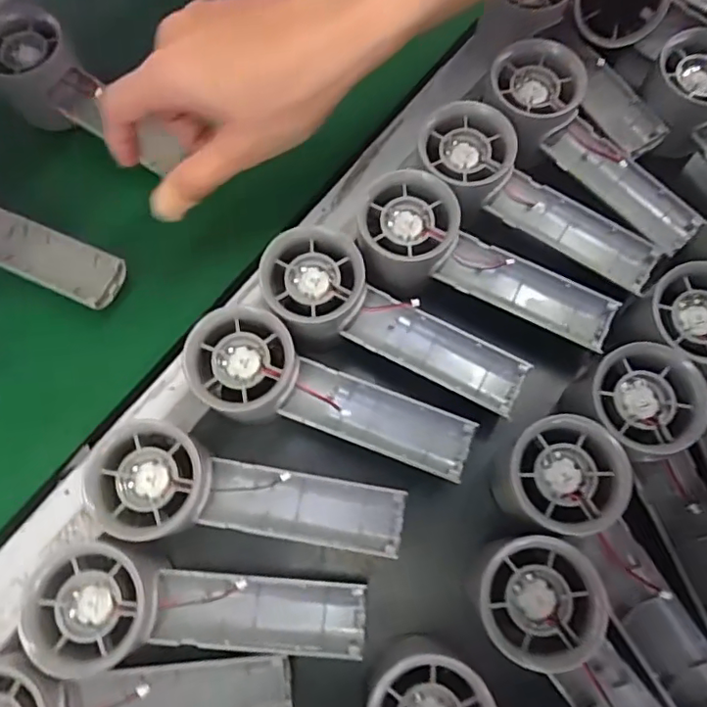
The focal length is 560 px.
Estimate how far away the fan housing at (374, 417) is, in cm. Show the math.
Opposite edges: (186, 341), (473, 438)
Real size ≈ 16.7 cm
Size in the image = √((473 - 186)² + (438 - 341)²) = 303 px
Distance = focal length · real size / size in the image = 560 · 16.7 / 303 = 30.9 cm
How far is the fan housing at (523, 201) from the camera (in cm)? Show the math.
Opposite edges: (432, 114), (639, 293)
Real size ≈ 16.5 cm
Size in the image = √((639 - 432)² + (293 - 114)²) = 274 px
Distance = focal length · real size / size in the image = 560 · 16.5 / 274 = 33.7 cm
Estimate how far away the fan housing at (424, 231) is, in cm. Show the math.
Opposite edges: (360, 206), (601, 351)
Real size ≈ 16.3 cm
Size in the image = √((601 - 360)² + (351 - 206)²) = 281 px
Distance = focal length · real size / size in the image = 560 · 16.3 / 281 = 32.5 cm
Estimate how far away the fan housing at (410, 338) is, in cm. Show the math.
Opposite edges: (260, 259), (531, 367)
Real size ≈ 16.1 cm
Size in the image = √((531 - 260)² + (367 - 259)²) = 292 px
Distance = focal length · real size / size in the image = 560 · 16.1 / 292 = 30.9 cm
